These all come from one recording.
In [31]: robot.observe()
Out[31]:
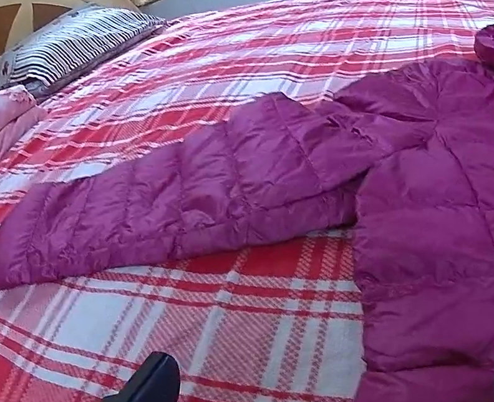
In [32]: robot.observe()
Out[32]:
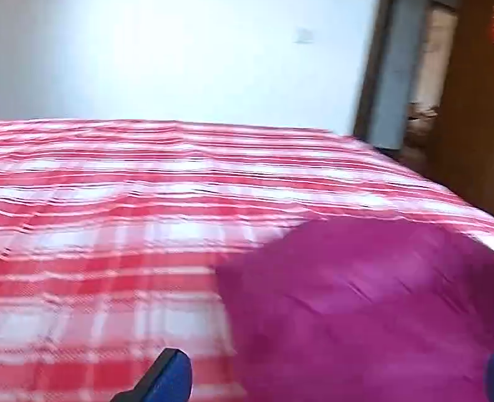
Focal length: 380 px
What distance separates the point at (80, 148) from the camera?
82 cm.
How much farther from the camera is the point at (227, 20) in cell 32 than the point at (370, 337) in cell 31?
184 cm.
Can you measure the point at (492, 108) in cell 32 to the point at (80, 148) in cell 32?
253 cm.
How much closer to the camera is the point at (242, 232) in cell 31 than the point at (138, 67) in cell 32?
176 cm.
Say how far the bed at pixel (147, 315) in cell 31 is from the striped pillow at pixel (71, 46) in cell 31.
101 cm.
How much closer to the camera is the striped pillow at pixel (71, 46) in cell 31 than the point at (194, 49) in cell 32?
106 cm.
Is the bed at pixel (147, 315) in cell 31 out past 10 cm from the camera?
Yes.
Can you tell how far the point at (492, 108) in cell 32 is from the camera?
220 cm.
